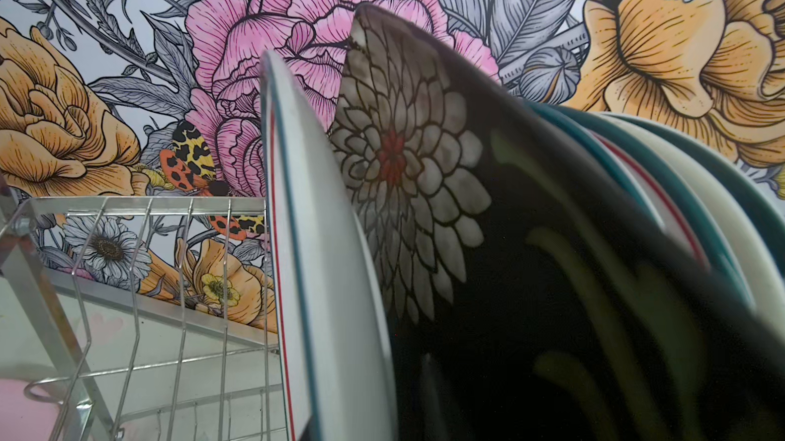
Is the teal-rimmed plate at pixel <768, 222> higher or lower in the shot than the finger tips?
In the shot, the teal-rimmed plate at pixel <768, 222> appears higher than the finger tips.
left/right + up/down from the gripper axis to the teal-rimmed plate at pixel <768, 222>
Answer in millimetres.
Shift 128 millimeters right and 28 millimeters up.
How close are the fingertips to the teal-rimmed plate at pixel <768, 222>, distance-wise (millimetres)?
Around 135 millimeters, I'd say.
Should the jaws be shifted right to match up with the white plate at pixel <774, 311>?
yep
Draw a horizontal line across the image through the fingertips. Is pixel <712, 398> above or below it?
In the image, pixel <712, 398> is below the fingertips.
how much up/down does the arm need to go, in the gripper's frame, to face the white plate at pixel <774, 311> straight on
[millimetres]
Moving 13 millimeters up aligns it.
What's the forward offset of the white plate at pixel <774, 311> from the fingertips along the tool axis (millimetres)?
About 10 millimeters, forward only.
